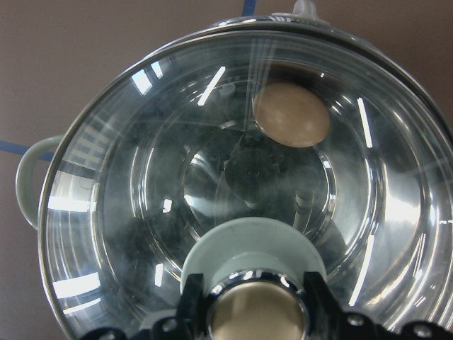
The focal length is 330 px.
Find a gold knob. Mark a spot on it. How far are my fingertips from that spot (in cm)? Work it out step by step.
Where the fingertips would meet: at (252, 290), depth ≈ 16.0 cm
Gold knob: at (256, 320), depth ≈ 12.5 cm
Ahead = object depth − fingertip depth = 12.5 − 16.0 = -3.5 cm
Right of the fingertips ≈ -0.1 cm
Down from the fingertips ≈ -0.2 cm
Straight-line distance = √(ahead² + right² + down²) = √((-3.5)² + (-0.1)² + (-0.2)²) = 3.5 cm
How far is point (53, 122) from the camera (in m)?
0.315
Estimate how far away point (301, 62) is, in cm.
19.0
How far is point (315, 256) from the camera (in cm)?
15.4
